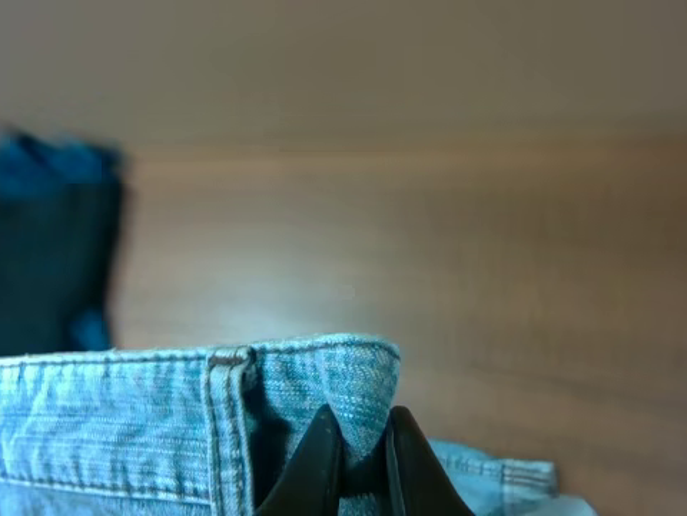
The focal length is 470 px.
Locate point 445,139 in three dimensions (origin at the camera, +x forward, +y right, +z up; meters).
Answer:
(0.465, 0.104, 0.120)

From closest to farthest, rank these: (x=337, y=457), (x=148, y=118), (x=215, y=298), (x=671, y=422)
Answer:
(x=337, y=457) < (x=671, y=422) < (x=215, y=298) < (x=148, y=118)

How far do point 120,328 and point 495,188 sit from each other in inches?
17.60

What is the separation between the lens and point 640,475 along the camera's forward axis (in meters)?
0.31

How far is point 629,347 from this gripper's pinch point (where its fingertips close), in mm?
320

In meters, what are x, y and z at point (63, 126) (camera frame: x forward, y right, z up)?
(0.662, -0.386, 0.181)

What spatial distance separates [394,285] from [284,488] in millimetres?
375

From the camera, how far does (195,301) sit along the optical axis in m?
0.53

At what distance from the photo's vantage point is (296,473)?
0.212ft

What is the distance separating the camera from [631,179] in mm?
375

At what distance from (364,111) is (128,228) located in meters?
0.35

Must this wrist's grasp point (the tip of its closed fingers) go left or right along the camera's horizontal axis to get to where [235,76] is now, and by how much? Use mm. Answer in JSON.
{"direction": "left", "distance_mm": 110}

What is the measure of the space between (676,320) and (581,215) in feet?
0.35

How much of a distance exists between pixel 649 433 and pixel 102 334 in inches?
22.02

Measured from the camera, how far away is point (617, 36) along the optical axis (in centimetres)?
30.8

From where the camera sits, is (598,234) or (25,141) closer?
(598,234)

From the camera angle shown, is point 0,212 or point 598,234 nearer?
point 598,234

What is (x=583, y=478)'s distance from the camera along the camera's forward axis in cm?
31.9

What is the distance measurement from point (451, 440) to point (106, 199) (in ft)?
1.73

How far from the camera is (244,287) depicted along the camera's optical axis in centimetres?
50.4

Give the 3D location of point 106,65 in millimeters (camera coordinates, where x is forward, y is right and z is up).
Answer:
(482, -239, 195)

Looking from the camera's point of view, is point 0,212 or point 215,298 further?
point 0,212

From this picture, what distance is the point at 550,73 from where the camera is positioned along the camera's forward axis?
358mm

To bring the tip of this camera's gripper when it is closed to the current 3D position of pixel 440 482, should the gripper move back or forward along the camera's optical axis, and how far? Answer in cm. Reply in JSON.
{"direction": "back", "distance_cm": 3.3}

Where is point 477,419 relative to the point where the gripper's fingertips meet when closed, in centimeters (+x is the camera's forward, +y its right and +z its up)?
(26.7, 10.1, -9.3)

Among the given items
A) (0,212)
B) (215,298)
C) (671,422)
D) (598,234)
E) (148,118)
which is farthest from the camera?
(0,212)

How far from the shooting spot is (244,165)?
57.0 cm
